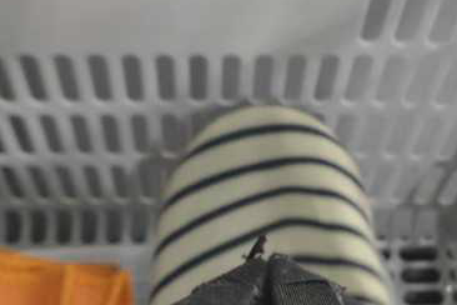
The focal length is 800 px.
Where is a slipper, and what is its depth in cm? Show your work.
Location: (264, 189)
Opposite edges: (161, 206), (372, 213)
Apparent size = sqrt((372 - 161)^2 + (213 - 206)^2) = 211 px
True size: about 9.8 cm
Distance from the camera = focal length * true size / apparent size = 800 * 9.8 / 211 = 37.2 cm
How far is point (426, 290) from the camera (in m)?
0.477
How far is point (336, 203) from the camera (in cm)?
34.7
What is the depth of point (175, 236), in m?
0.348
